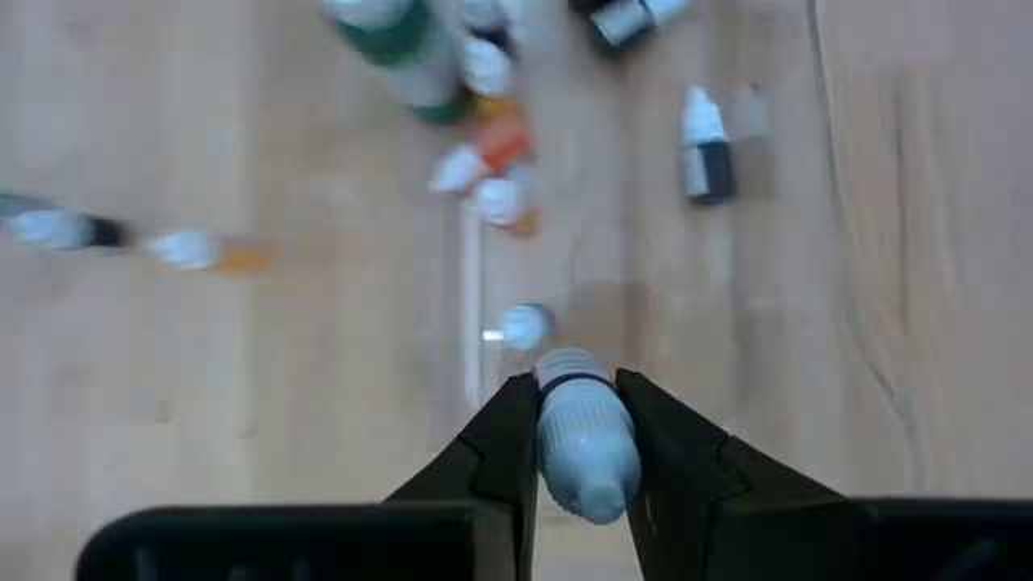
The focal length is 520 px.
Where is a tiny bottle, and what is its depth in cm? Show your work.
Pixel: (704, 137)
Edge pixels: (683, 147), (728, 143)
Span in pixels = √((728 - 683)² + (147 - 143)²) = 45 px
Actual span ≈ 1.8 cm
Distance from the camera = focal length × actual span / span in pixels = 520 × 1.8 / 45 = 20.8 cm
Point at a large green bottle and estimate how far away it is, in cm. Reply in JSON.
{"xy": [393, 29], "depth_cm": 17.2}
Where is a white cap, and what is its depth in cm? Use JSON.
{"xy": [460, 168], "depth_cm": 24.0}
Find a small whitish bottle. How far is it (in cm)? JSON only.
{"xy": [188, 249], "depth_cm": 23.5}
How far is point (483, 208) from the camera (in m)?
0.235
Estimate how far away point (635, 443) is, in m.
0.083
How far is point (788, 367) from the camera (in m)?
0.229
